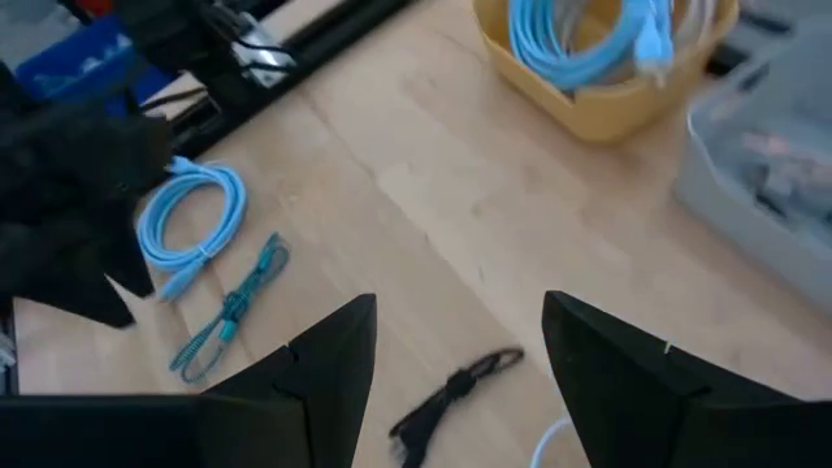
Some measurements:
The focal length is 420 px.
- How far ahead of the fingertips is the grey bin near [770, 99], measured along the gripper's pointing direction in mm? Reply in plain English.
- Close to 243 millimetres.
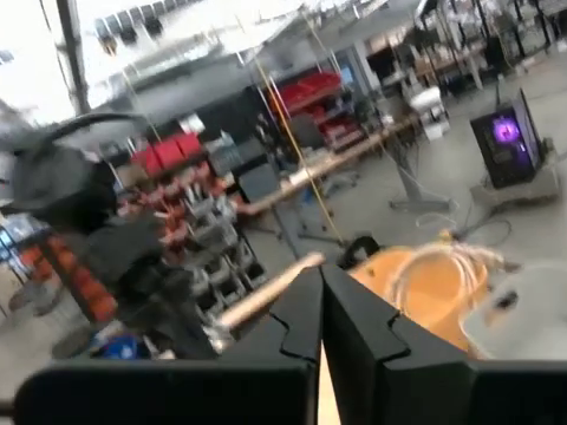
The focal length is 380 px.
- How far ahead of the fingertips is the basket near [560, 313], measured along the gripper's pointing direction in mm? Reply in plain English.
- Close to 266 millimetres.
